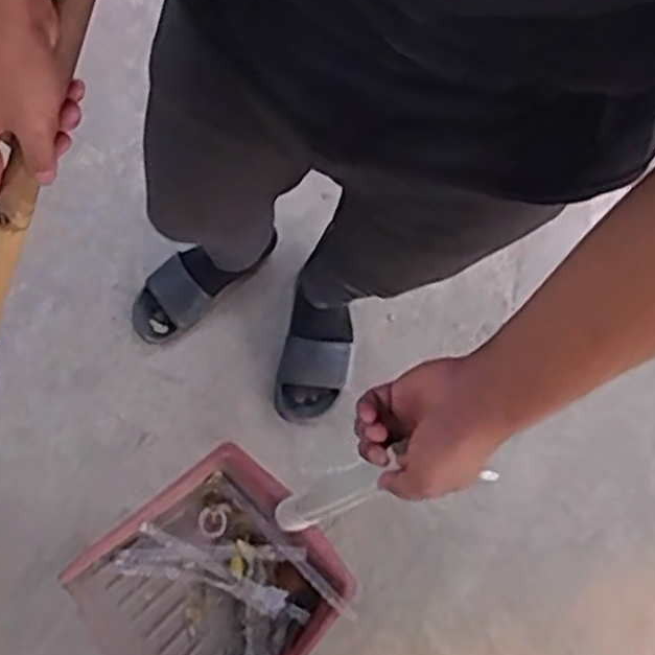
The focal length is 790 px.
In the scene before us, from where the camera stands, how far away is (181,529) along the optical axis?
3.371 ft

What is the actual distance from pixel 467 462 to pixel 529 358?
0.295 ft

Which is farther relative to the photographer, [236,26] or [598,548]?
[598,548]

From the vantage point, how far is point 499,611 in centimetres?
130.6

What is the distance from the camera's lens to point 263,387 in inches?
51.58

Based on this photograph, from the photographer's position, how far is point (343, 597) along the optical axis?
0.991 meters

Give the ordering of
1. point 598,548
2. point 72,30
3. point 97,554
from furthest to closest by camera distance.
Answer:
1. point 598,548
2. point 97,554
3. point 72,30

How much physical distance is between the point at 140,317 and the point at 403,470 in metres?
0.809

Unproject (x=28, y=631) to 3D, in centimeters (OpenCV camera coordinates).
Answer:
(-44.5, 44.5, 120.2)

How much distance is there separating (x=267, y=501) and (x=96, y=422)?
407mm

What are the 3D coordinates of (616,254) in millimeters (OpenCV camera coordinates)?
(152, -42, 457)

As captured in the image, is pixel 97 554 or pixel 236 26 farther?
pixel 97 554

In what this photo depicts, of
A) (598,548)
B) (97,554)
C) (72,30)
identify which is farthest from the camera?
(598,548)

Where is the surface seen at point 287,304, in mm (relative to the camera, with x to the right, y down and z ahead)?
(-70, -41, 1344)

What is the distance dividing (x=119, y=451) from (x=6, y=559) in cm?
22.7

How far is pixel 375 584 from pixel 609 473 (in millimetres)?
401

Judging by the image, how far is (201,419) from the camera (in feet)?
4.267

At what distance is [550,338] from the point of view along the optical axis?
498 mm

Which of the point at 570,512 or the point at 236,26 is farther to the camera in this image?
the point at 570,512

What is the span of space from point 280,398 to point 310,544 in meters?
0.315

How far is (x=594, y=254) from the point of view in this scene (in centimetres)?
47.1

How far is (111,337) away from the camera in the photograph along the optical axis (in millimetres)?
1326

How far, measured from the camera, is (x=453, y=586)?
1304 mm
